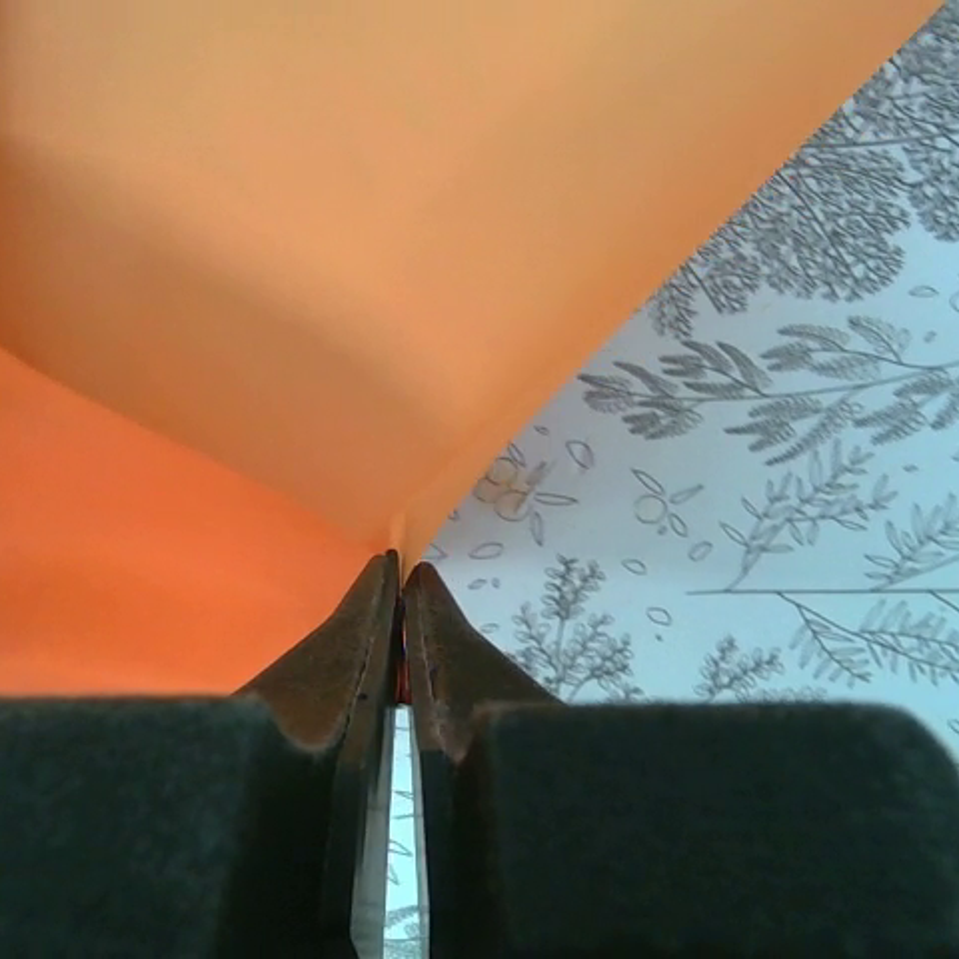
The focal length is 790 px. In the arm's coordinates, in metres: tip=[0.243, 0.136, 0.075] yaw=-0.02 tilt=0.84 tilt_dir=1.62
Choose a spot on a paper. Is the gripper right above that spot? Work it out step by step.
Paper: pixel (366, 242)
Spot straight below the gripper: (422, 539)
Gap right in the picture: about -0.015 m
Gap up in the picture: about 0.079 m
Picture right, in the arm's axes = (cos(yaw), sin(yaw)) = (cos(-0.02), sin(-0.02)) = (1.000, -0.020)
Picture up, in the arm's axes = (-sin(yaw), cos(yaw)) = (0.020, 1.000)
Move = gap right * picture right + gap up * picture up = -0.015 * (1.000, -0.020) + 0.079 * (0.020, 1.000) = (-0.013, 0.079) m
New position = tip + move = (0.243, 0.136) + (-0.013, 0.079) = (0.230, 0.215) m
Length of the move = sqrt((-0.013)^2 + 0.079^2) = 0.080 m
Lined up (within 0.02 m)? 0.080 >= 0.02, so no
